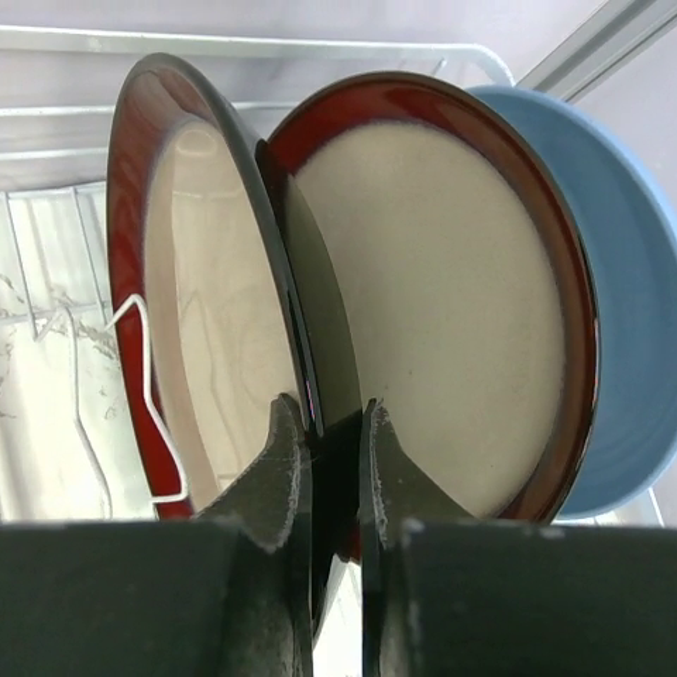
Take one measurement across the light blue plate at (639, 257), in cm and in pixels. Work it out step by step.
Real span ≈ 14.4 cm
Edges: (568, 105), (648, 487)
Span in the image = √((648 - 568)² + (487 - 105)²) = 390 px
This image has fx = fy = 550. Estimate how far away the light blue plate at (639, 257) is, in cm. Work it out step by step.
Depth = focal length × real span / span in the image = 550 × 14.4 / 390 = 20.3 cm
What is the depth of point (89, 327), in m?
0.286
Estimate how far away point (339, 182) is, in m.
0.226
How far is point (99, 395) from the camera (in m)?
0.281
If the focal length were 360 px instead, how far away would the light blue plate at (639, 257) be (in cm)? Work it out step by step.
Depth = focal length × real span / span in the image = 360 × 14.4 / 390 = 13.3 cm
